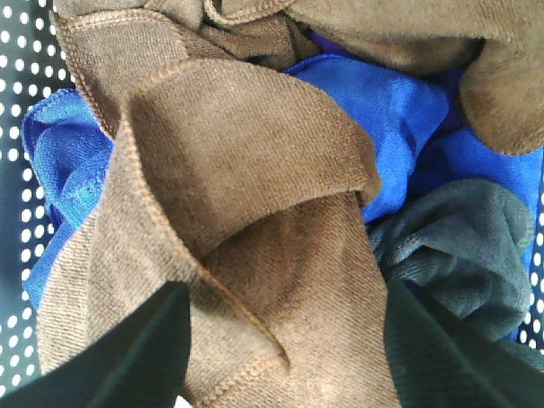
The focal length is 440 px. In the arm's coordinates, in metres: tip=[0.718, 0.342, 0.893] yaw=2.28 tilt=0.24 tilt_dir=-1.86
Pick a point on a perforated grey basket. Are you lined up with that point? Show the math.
Perforated grey basket: pixel (22, 73)
Spot straight below the gripper: (297, 270)
Error right in the picture ≈ -0.130 m
Error up in the picture ≈ 0.071 m
Picture right, in the arm's axes = (cos(yaw), sin(yaw)) = (cos(2.28), sin(2.28)) = (-0.651, 0.759)
Picture up, in the arm's axes = (-sin(yaw), cos(yaw)) = (-0.759, -0.651)
Move = error right * picture right + error up * picture up = -0.130 * (-0.651, 0.759) + 0.071 * (-0.759, -0.651) = (0.031, -0.145) m
New position = tip + move = (0.718, 0.342) + (0.031, -0.145) = (0.749, 0.197) m
Length of the move = sqrt(0.031^2 + (-0.145)^2) = 0.148 m
Lined up (within 0.02 m)? 0.148 >= 0.02, so no
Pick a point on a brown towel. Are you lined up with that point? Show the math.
Brown towel: pixel (244, 226)
Spot straight below the gripper: (297, 270)
Error right in the picture ≈ -0.017 m
Error up in the picture ≈ 0.017 m
Picture right, in the arm's axes = (cos(yaw), sin(yaw)) = (cos(2.28), sin(2.28)) = (-0.651, 0.759)
Picture up, in the arm's axes = (-sin(yaw), cos(yaw)) = (-0.759, -0.651)
Move = error right * picture right + error up * picture up = -0.017 * (-0.651, 0.759) + 0.017 * (-0.759, -0.651) = (-0.002, -0.024) m
New position = tip + move = (0.718, 0.342) + (-0.002, -0.024) = (0.716, 0.318) m
Length of the move = sqrt((-0.002)^2 + (-0.024)^2) = 0.024 m
Lined up (within 0.02 m)? 0.024 >= 0.02, so no
